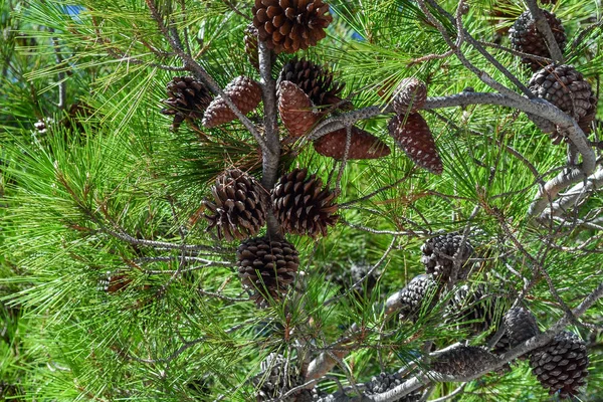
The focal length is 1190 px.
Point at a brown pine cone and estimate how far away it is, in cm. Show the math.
Pixel: (304, 204)
Endpoints: (280, 178), (326, 234)
Size in the image = √((326 − 280)² + (234 − 178)²) = 72 px
True size ≈ 7.6 cm
Distance = focal length × true size ÷ size in the image = 1190 × 7.6 ÷ 72 = 125.6 cm
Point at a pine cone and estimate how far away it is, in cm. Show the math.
Pixel: (356, 145)
Endpoints: (314, 143), (388, 147)
Size in the image = √((388 − 314)² + (147 − 143)²) = 74 px
True size ≈ 7.9 cm
Distance = focal length × true size ÷ size in the image = 1190 × 7.9 ÷ 74 = 127.0 cm
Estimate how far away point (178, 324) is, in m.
1.462
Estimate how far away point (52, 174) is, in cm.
137.0
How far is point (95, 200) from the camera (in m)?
1.401
